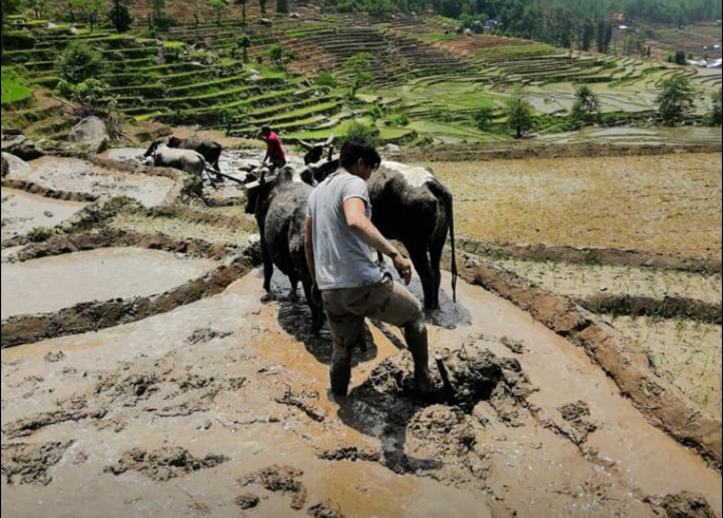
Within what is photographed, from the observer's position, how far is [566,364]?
5.25 meters

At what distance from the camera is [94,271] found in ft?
25.3

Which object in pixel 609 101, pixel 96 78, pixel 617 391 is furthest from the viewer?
pixel 609 101

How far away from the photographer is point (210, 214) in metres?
10.7

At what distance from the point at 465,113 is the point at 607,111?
592cm

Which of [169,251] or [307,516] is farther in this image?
[169,251]

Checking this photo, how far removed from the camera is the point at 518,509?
3361mm

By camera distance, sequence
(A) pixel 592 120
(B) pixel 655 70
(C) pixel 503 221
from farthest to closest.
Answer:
(B) pixel 655 70, (A) pixel 592 120, (C) pixel 503 221

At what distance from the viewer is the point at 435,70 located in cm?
5281

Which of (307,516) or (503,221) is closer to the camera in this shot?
(307,516)

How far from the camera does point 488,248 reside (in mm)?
8398

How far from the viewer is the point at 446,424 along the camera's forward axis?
379cm

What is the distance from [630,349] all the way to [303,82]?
112 ft

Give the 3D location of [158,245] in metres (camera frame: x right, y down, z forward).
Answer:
(-2.91, -0.20, 8.58)

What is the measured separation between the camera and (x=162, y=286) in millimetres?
7203

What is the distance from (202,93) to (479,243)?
9739mm

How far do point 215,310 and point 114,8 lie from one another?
122 inches

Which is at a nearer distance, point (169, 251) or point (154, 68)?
point (169, 251)

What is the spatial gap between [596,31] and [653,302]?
5942 cm

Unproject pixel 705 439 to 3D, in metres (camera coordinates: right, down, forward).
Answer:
(2.25, 1.18, 3.91)

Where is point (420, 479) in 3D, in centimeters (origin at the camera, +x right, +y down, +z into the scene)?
(34, 129, 349)

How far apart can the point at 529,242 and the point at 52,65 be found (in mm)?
6391

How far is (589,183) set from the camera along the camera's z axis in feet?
37.0
